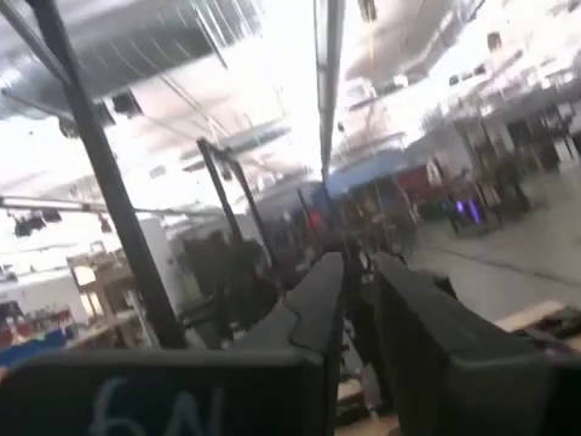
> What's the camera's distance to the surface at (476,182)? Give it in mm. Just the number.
4347
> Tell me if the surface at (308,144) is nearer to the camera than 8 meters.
yes
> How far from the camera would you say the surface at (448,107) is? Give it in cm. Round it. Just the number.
438
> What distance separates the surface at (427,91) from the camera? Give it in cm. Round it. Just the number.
442
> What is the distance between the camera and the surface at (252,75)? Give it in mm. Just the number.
3700
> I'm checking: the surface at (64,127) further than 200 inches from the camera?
no
